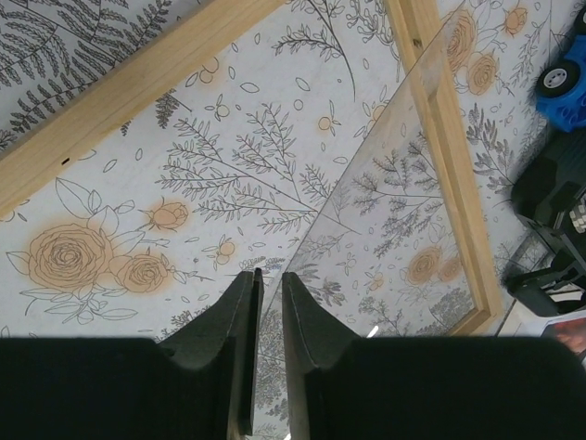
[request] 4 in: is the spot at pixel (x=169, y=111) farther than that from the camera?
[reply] yes
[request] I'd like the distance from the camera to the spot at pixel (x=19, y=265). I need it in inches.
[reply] 7.6
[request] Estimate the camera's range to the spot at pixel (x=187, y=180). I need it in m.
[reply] 0.217
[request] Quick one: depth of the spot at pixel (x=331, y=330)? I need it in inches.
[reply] 3.4
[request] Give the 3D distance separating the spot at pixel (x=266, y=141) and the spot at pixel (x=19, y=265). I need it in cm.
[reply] 14.5
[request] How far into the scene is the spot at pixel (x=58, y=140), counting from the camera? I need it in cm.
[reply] 16.6
